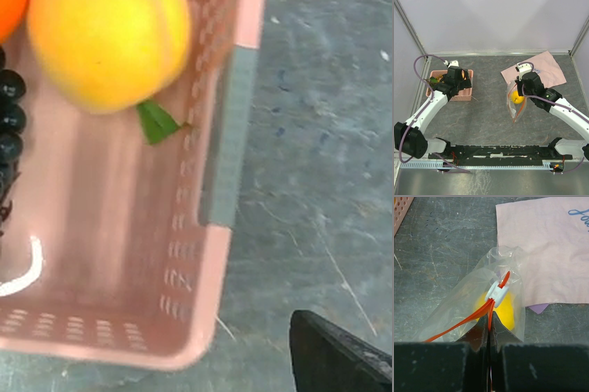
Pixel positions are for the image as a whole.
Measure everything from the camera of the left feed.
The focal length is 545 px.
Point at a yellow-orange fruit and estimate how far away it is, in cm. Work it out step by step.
Position in the image: (107, 13)
Edges: (28, 23), (191, 38)
Span in pixels = sqrt((191 - 28)^2 + (38 - 23)^2) = 164 px
Real span: about 7.6 cm
Depth = focal length * real span / span in pixels = 545 * 7.6 / 164 = 25.3 cm
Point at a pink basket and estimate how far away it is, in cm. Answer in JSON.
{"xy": [146, 324], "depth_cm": 29.2}
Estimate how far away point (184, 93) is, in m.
0.308
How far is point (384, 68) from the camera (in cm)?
33.0
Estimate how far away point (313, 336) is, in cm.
12.8
